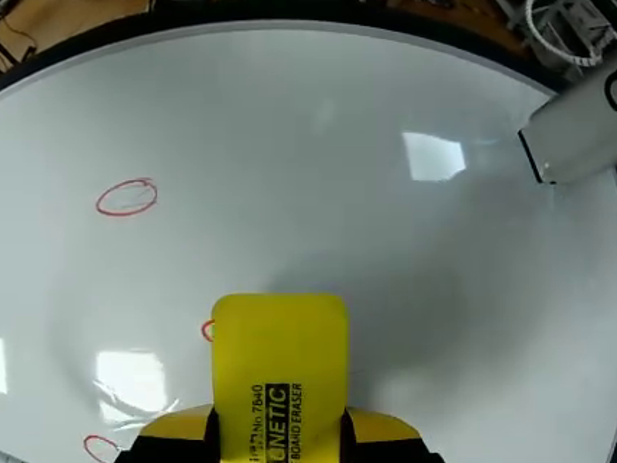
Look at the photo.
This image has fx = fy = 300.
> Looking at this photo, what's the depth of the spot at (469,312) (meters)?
Approx. 0.163 m.
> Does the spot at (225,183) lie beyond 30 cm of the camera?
No.
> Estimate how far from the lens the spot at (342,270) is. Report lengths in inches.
Approx. 6.3 in.
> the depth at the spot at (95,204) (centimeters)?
Approx. 15.6 cm.
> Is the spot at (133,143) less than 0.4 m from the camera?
Yes.
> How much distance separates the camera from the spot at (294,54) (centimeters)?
Approx. 19.7 cm.
